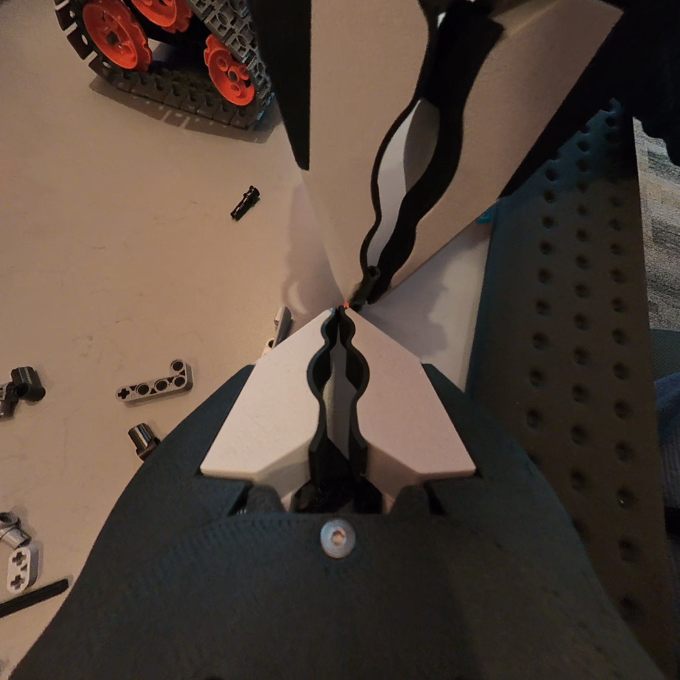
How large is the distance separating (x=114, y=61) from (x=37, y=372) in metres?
0.214

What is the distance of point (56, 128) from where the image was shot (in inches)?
7.34

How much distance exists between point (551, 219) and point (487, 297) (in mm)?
72

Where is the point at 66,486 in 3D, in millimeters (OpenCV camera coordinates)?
(-121, 65, 126)

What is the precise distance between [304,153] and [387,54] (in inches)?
1.07

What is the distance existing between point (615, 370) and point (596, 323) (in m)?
0.028

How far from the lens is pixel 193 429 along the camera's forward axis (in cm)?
7.3

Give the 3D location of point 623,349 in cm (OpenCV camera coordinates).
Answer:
(16.1, 0.5, 16.2)

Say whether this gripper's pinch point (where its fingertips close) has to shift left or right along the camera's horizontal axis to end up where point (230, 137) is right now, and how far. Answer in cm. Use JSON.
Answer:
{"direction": "left", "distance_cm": 7.8}

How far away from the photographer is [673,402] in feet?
0.631

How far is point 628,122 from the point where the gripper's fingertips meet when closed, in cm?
29.6

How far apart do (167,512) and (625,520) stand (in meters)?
0.188

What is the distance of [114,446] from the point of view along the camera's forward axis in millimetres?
134

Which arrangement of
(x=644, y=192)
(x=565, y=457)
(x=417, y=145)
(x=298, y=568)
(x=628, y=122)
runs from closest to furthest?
(x=298, y=568) < (x=417, y=145) < (x=565, y=457) < (x=628, y=122) < (x=644, y=192)

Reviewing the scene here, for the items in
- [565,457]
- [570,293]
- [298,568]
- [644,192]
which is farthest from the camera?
[644,192]

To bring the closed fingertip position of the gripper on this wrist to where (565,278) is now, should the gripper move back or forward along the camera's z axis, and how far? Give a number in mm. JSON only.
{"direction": "forward", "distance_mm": 21}

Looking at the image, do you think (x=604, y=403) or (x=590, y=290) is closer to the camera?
(x=604, y=403)

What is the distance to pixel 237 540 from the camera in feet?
0.160

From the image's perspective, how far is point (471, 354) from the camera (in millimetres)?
170

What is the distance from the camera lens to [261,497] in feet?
0.190

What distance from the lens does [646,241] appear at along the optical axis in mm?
1309

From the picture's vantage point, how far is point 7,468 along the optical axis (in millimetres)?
126

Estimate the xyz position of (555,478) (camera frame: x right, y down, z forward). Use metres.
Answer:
(0.101, 0.065, 0.134)

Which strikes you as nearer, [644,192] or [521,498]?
[521,498]

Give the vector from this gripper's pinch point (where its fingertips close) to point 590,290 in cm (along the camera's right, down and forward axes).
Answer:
(15.2, -1.5, 2.1)

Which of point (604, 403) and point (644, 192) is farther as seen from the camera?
point (644, 192)

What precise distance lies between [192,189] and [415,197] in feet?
0.517
